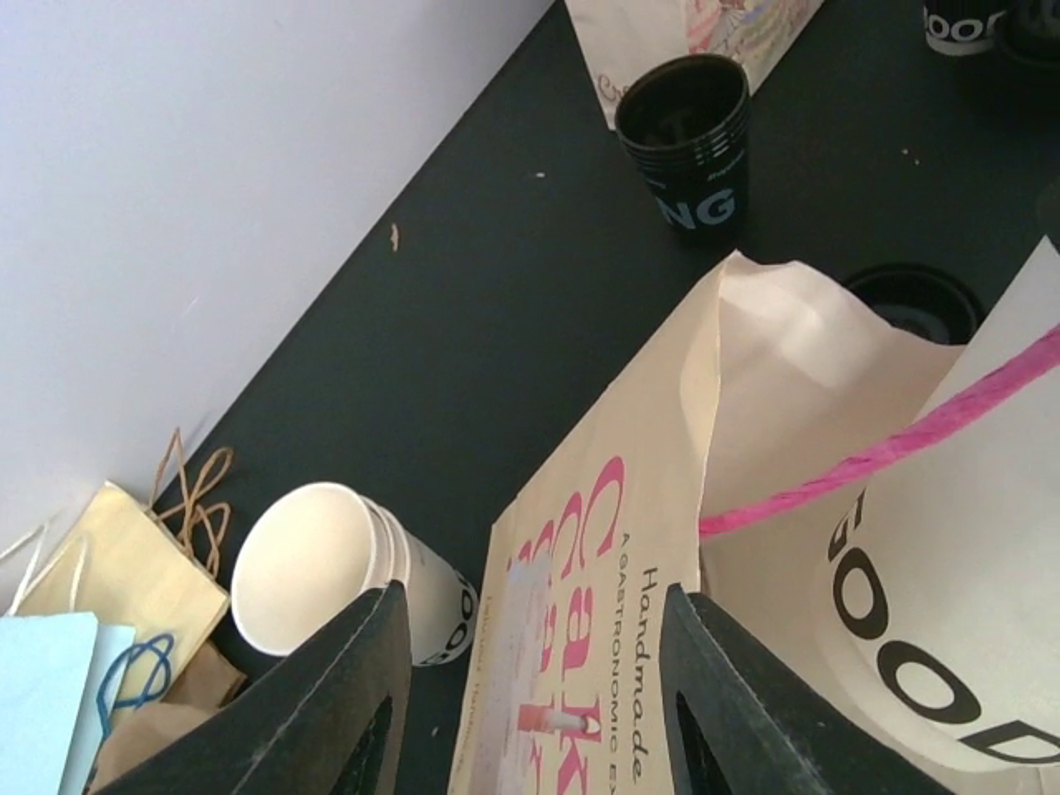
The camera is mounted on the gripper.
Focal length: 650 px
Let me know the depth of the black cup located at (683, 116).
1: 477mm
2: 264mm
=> 1
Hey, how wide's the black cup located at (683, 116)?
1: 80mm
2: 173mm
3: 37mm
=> 1
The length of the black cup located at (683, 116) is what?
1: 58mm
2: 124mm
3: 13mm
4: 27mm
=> 2
